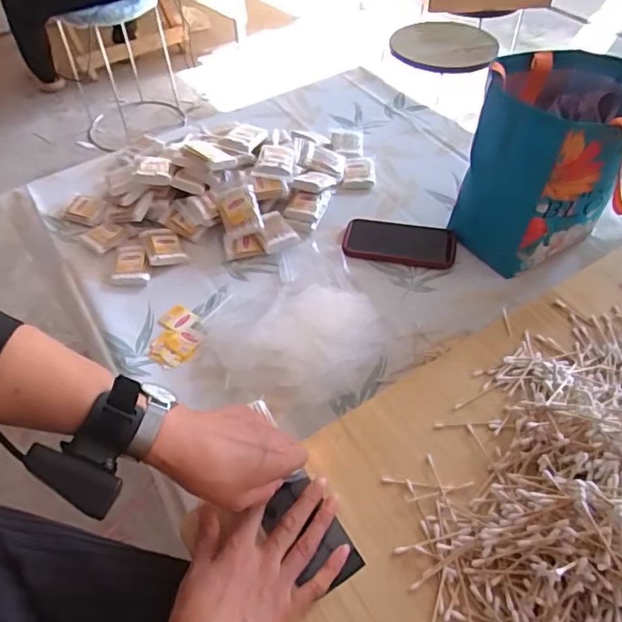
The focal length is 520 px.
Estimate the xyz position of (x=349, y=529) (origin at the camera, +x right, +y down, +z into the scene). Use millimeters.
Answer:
(36, 205, 489)

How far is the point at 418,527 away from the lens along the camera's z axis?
48.6cm

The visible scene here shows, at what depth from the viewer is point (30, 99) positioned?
2.248m

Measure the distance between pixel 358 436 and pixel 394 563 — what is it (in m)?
0.127

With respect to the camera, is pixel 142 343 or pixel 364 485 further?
pixel 142 343

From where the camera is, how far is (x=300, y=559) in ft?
1.484

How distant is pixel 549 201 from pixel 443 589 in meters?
0.494

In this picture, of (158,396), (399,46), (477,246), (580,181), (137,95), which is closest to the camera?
(158,396)

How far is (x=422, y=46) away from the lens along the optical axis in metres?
1.542

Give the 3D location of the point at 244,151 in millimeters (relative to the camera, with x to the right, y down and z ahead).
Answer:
(-109, -262, 860)

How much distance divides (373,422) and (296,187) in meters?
0.455

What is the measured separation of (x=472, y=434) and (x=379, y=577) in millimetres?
178

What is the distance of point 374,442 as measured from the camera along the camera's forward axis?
21.52 inches

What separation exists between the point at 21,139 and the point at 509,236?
6.401 feet

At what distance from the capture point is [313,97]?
1.173 m

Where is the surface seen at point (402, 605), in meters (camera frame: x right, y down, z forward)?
(0.079, 0.254, 0.451)

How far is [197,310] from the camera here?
750 millimetres

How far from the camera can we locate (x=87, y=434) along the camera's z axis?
38.4cm

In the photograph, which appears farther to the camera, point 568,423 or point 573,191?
point 573,191

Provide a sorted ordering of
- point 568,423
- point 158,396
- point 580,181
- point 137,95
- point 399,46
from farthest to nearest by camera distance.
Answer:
point 137,95
point 399,46
point 580,181
point 568,423
point 158,396

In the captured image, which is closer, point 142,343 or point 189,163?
point 142,343

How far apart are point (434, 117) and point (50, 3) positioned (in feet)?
4.475

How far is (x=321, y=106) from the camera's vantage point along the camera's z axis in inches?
46.09
